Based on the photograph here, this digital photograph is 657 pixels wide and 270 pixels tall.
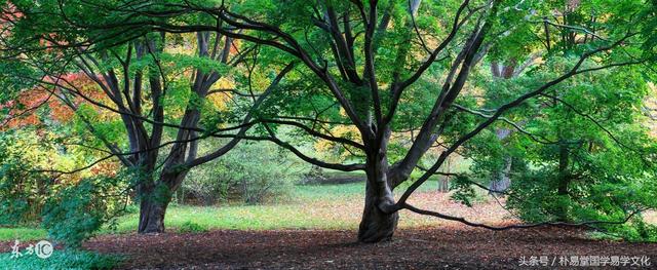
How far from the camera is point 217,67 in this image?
9195 mm

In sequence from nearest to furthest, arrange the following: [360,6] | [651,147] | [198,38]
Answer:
1. [360,6]
2. [651,147]
3. [198,38]

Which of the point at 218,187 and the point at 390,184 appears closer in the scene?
the point at 390,184

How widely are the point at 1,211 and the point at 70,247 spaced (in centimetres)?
150

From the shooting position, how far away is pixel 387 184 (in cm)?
784

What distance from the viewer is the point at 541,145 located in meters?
9.55

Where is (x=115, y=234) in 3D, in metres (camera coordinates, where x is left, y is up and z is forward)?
(4.19, -1.96, 11.09)

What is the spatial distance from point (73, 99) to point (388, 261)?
9.80 m

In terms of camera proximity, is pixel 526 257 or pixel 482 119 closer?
pixel 526 257

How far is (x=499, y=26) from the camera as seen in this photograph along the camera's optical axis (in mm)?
7000

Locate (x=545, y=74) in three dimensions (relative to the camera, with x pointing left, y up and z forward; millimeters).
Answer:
(-3674, 1025, 9539)

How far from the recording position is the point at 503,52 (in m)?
8.83

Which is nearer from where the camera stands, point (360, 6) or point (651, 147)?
point (360, 6)

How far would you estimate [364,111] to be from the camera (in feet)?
23.6

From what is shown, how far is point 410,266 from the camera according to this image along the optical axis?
18.0 feet

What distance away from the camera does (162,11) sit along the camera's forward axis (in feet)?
18.2

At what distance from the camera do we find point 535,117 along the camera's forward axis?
10266 millimetres

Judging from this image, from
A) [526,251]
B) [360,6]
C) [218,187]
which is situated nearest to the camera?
[360,6]

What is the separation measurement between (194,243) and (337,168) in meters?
2.91

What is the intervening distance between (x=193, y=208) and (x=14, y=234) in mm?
8483

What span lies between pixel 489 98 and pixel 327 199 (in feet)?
47.4

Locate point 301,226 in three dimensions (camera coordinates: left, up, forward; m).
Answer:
(0.67, -2.26, 13.92)

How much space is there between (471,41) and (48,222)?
5660mm
